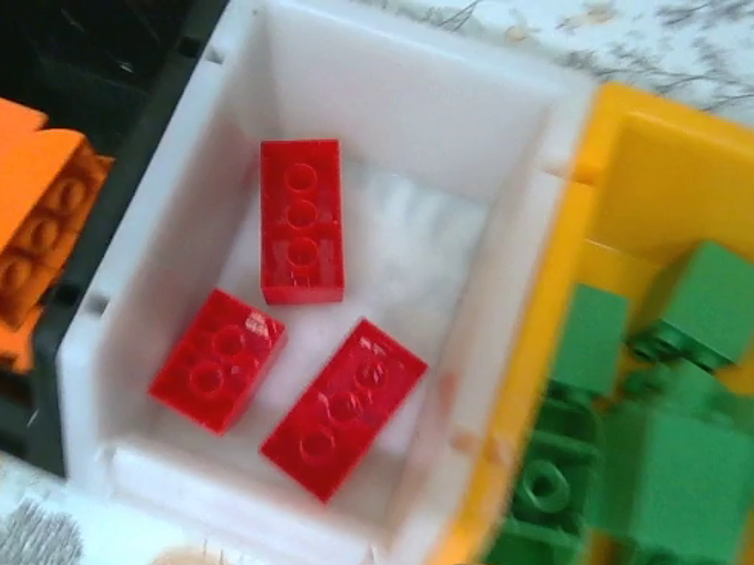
> Estimate the red lego at (299,169)'s real width, not how big it looks in the image.
[A] 0.7 cm
[B] 3.1 cm
[C] 1.9 cm
[D] 1.2 cm
B
> Determine the length of the red lego at (299,169).
[A] 6.5 cm
[B] 9.1 cm
A
> How far off is the yellow bin at (667,176) from whoever took this picture?
[A] 19.8 cm
[B] 13.4 cm
[C] 9.0 cm
A
